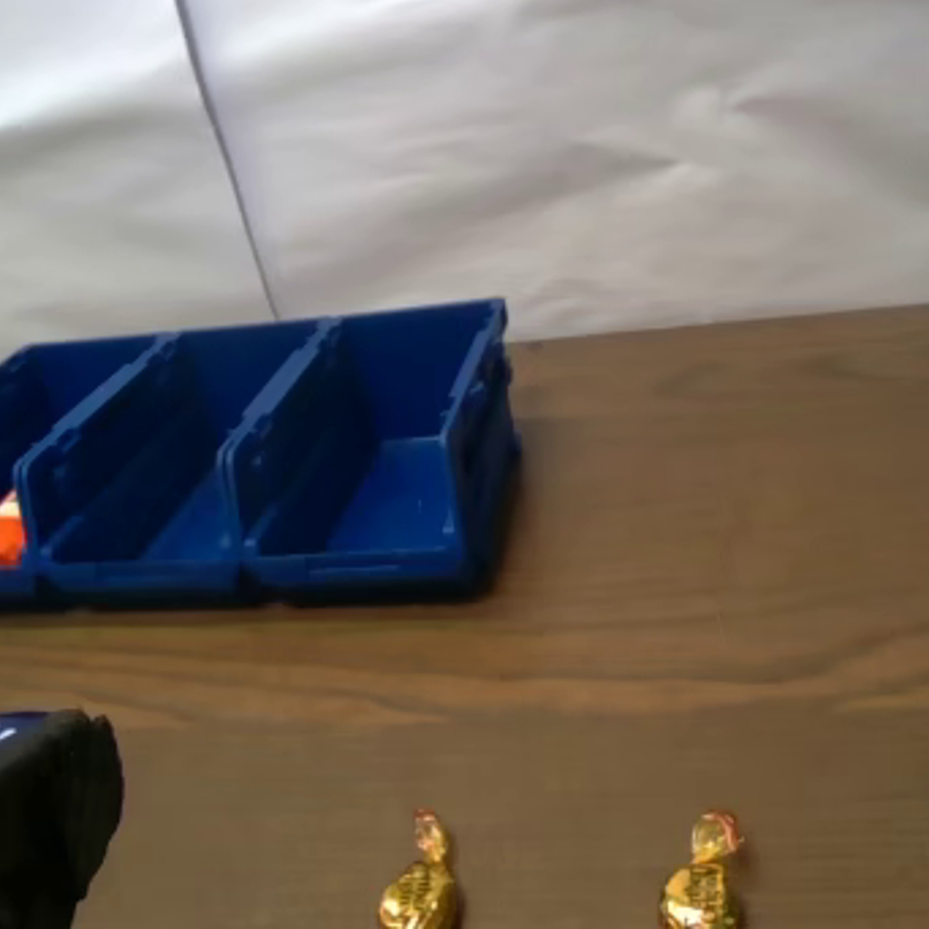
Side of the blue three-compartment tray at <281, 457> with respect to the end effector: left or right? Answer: Left.
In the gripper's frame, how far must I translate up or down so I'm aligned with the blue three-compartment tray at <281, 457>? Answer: 121 mm down.
